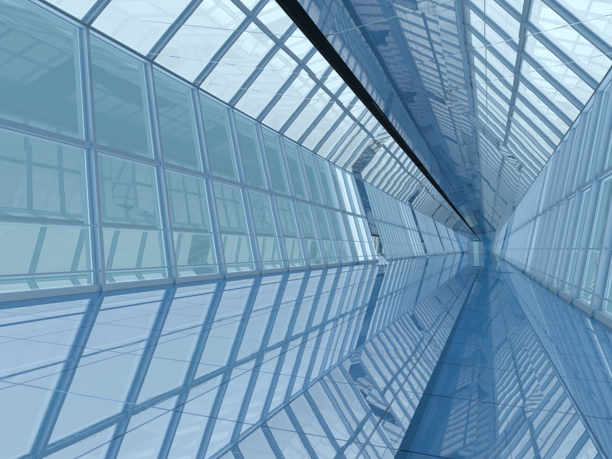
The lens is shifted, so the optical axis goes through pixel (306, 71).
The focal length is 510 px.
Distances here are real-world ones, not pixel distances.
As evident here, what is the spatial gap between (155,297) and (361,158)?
13197mm

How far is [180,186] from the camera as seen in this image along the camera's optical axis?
128ft

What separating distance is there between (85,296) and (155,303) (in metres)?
1.15

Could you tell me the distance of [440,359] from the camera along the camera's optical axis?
13.2 feet

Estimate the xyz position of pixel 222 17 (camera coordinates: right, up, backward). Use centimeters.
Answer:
(-118, 77, -709)

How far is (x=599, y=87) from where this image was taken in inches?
452

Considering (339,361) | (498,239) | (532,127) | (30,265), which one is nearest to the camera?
(339,361)

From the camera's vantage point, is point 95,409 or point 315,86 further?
point 315,86

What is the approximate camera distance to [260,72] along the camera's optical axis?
9.76 meters

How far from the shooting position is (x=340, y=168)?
23935 mm

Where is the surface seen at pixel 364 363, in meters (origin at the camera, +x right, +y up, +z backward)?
(0.43, -2.18, -3.77)

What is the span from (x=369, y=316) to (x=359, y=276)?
799 centimetres

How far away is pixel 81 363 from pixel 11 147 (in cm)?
5258

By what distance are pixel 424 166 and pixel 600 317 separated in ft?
38.3

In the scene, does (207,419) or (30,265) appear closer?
(207,419)

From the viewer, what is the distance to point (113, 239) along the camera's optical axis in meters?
40.9

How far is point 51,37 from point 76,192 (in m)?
16.9

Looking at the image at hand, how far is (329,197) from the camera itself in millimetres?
38629

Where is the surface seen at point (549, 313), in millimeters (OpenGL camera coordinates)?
(3557, -3530, -7391)

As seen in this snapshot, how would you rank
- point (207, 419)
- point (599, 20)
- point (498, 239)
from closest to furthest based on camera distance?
point (207, 419)
point (599, 20)
point (498, 239)

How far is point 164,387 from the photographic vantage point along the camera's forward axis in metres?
2.96

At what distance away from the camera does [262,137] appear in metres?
16.3
